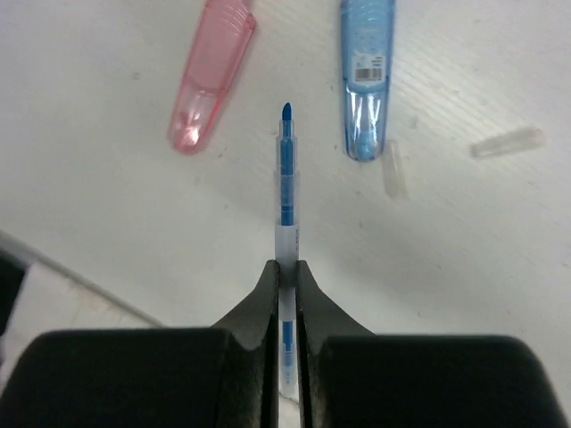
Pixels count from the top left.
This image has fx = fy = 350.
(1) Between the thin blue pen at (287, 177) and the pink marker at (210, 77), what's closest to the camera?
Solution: The nearer one is the thin blue pen.
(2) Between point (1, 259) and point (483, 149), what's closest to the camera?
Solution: The nearer one is point (483, 149).
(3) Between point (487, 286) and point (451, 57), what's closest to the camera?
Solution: The nearer one is point (451, 57).
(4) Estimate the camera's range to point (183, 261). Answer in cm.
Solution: About 23.6 centimetres from the camera.
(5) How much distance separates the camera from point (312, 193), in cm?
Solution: That's 21.3 centimetres.
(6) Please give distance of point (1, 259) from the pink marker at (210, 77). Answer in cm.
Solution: approx 19.8 centimetres
